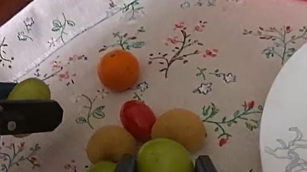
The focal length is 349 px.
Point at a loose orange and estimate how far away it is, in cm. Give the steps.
Position in the image: (118, 69)
Opposite edges: (96, 73), (140, 68)
Size in the image = √((140 - 96)² + (73 - 68)²) = 44 px
Actual size ≈ 3.2 cm
Distance = focal length × actual size / size in the image = 349 × 3.2 / 44 = 25.4 cm
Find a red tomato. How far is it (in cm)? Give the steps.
Position in the image: (138, 119)
Opposite edges: (127, 130), (150, 108)
Size in the image = √((150 - 127)² + (130 - 108)²) = 32 px
Actual size ≈ 2.0 cm
Distance = focal length × actual size / size in the image = 349 × 2.0 / 32 = 21.8 cm
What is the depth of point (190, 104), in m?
0.226
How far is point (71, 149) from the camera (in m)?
0.227
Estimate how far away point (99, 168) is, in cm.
18.4
